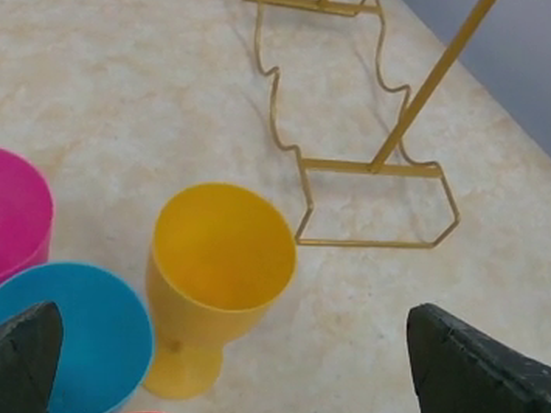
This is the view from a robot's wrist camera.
lens-to-surface at (218, 269) distance	40.2 cm
farthest of the surface at (332, 395) and the surface at (523, 174)	the surface at (523, 174)
the surface at (24, 22) depth (from camera)	60.6 cm
line length the surface at (523, 174) to the surface at (332, 395)	38.1 cm
3D dist the surface at (218, 269) to the surface at (452, 374)	29.2 cm
